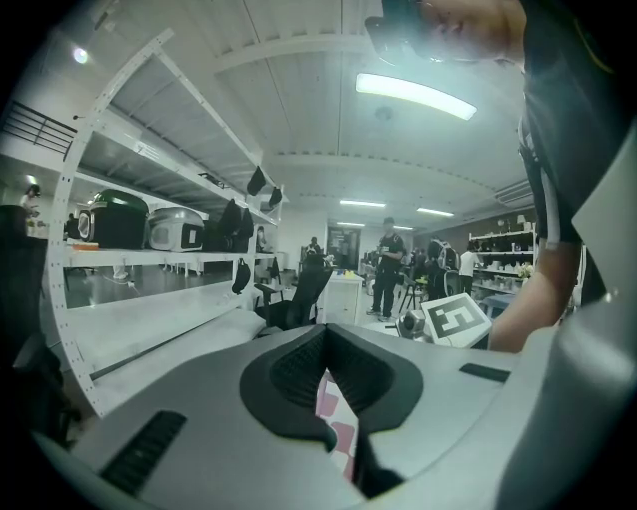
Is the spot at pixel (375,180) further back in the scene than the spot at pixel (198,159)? yes
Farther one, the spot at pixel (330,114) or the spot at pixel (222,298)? the spot at pixel (330,114)
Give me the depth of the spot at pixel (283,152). 2.43 m
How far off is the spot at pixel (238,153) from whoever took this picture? 1.00 m
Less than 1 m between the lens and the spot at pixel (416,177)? no
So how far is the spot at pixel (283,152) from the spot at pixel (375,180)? 2.06 m
